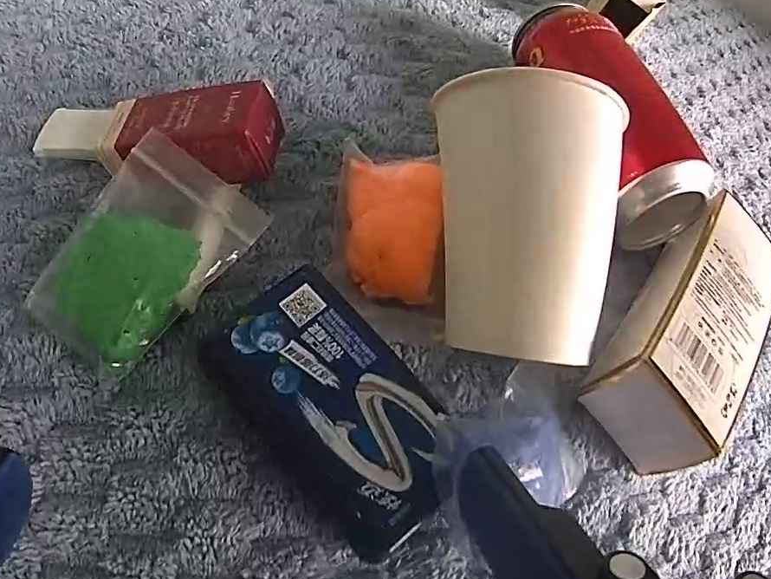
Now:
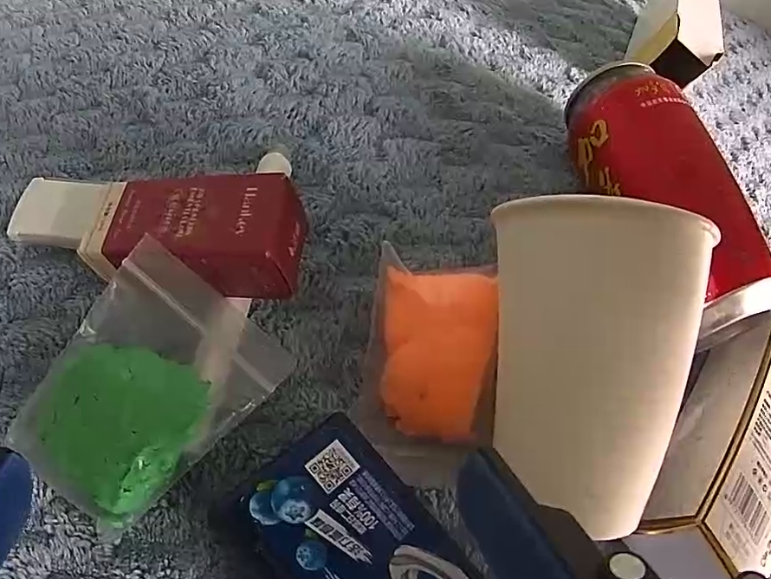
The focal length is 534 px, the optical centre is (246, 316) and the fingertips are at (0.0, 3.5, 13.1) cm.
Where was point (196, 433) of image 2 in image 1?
[187, 280]
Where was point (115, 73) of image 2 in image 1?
[127, 31]
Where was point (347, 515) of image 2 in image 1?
[316, 345]
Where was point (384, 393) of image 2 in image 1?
[349, 258]
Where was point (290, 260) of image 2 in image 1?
[267, 147]
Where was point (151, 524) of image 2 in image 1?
[146, 373]
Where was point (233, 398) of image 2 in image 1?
[220, 253]
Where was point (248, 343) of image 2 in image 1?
[232, 207]
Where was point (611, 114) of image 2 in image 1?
[545, 42]
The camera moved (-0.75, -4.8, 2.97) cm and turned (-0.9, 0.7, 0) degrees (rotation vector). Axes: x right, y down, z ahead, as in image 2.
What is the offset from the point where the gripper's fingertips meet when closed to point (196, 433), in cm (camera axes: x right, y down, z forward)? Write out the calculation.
Same point in image 1: (187, 280)
Lens distortion: small
Corrected for the turn = (187, 280) rotated by (0.9, -0.7, 0) degrees = (180, 272)
Disparity in y = 272 − 433 = -161 px
Pixels from centre = 272 − 316 = -44 px
Depth = (focal length × move down − pixels from centre × move ahead) ÷ disparity = (534 × (-4.8) − (-44) × 2.97) ÷ (-161) = (-2563.2 − (-130.68)) ÷ (-161) = -2432.52 ÷ (-161) = 15.1 cm
Right of the camera = (x − centre x) × depth ÷ focal length = (196 − 246) × 15.1 ÷ 534 = -1.4 cm
Down from the camera = (y − centre y) × depth ÷ focal length = (433 − 316) × 15.1 ÷ 534 = 3.3 cm
From the fingertips = (right, down, depth) − fingertips = (-1.4, 3.3, 15.1) − (0.0, 3.5, 13.1) = (-1.4, -0.2, 2.0) cm
Between the fingers? no
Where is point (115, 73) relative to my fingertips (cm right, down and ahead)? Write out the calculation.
Same point in image 1: (127, 31)
Lens distortion: too large to triangulate
Depth by eye ≈ 23.0 cm
Right of the camera ≈ -6.2 cm
Down from the camera ≈ -11.6 cm
From the fingertips = (right, down, depth) − fingertips = (-6.2, -11.6, 23.0) − (0.0, 3.5, 13.1) = (-6.2, -15.1, 9.9) cm
Between the fingers? no
